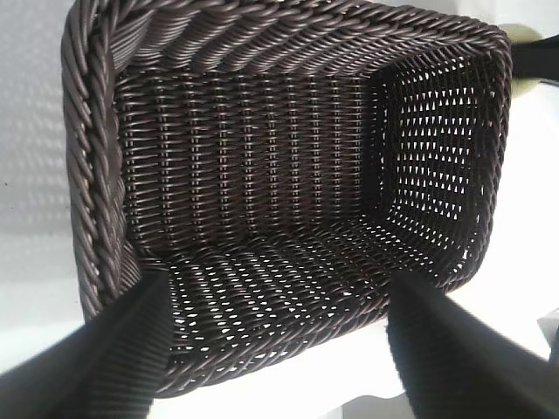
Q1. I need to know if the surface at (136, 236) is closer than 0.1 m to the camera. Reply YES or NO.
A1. NO

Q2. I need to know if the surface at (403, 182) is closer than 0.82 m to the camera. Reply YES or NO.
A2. YES

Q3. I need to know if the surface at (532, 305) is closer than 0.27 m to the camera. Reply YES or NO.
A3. NO

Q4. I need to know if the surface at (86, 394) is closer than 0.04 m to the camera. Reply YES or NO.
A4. NO

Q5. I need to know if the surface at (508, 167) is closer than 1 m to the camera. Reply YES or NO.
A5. YES

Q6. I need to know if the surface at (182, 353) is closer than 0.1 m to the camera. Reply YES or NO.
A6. NO

